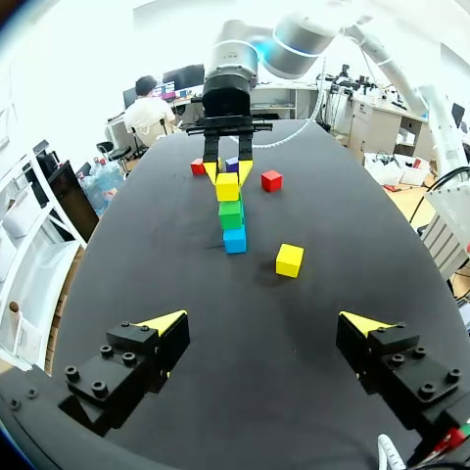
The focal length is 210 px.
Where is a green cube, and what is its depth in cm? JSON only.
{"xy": [229, 212], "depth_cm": 28.5}
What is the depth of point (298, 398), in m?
0.173
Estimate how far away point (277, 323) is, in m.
0.237
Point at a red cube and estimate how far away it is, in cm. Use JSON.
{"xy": [270, 178], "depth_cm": 39.7}
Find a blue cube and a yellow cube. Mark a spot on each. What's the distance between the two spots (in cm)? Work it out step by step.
Blue cube: at (234, 237), depth: about 29.3 cm
Yellow cube: at (290, 255), depth: about 27.0 cm
Difference in the image plane: about 8.0 cm
Depth difference = 29.3 - 27.0 = 2.3 cm
Straight-line distance = sqrt(difference in the image plane^2 + depth difference^2) = sqrt(8.0^2 + 2.3^2) = 8.3 cm
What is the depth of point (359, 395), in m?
0.165
